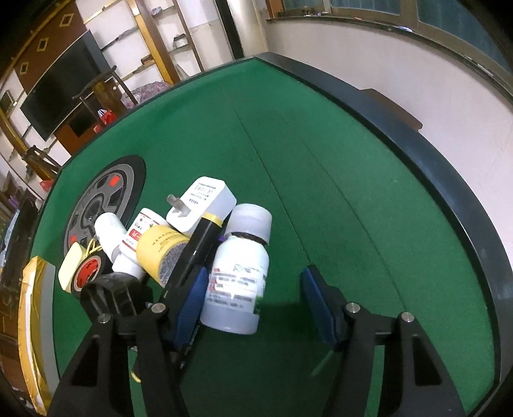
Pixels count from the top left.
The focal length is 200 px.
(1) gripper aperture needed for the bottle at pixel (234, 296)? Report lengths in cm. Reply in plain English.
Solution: The true width of the bottle at pixel (234, 296) is 3.1 centimeters.
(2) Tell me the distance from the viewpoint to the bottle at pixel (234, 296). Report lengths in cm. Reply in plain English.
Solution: Seen from the camera, the bottle at pixel (234, 296) lies at a depth of 9.5 centimeters.
